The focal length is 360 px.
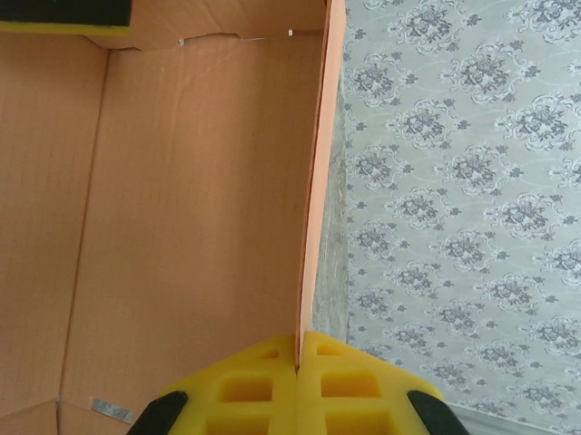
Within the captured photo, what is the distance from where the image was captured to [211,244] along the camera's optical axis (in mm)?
151

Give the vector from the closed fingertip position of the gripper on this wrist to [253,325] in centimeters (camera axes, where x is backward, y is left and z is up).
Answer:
(-5.0, 1.6, -0.8)

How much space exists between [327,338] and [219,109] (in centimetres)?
10.6

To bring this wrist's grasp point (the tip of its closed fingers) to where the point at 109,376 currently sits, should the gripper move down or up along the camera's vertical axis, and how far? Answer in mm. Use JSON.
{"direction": "down", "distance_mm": 39}

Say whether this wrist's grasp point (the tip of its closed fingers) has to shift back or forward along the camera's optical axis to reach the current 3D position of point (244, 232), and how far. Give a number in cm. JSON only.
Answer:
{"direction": "forward", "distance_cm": 5.3}

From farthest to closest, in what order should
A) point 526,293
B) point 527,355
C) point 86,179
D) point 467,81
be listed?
point 527,355, point 526,293, point 467,81, point 86,179

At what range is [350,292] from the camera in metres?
0.60

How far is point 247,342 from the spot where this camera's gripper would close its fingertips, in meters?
0.06

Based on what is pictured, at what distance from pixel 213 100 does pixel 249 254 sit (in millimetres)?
67

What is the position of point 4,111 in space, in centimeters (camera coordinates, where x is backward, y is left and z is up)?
(-13.0, 10.6, 3.9)

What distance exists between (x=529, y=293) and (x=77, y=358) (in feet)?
1.76

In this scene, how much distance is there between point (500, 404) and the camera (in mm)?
570

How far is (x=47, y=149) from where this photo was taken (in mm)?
148

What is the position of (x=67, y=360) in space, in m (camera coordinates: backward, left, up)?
(-0.172, 0.110, -0.070)

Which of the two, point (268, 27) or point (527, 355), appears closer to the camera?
point (268, 27)

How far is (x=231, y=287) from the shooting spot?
0.15 meters

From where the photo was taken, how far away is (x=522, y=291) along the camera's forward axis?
1.603 ft

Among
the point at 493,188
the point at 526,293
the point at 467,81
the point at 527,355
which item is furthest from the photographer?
the point at 527,355

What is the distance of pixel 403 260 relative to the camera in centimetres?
54.1

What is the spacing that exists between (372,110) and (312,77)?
1.191 feet

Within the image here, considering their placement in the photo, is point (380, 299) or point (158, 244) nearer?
point (158, 244)

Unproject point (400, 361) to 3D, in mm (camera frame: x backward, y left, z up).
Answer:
(-615, -190, -250)

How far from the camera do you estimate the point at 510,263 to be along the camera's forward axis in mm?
481

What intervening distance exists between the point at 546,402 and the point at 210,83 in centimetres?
66.7

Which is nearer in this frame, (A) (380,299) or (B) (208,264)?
(B) (208,264)

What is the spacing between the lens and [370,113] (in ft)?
1.57

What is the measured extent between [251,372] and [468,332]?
1.866 feet
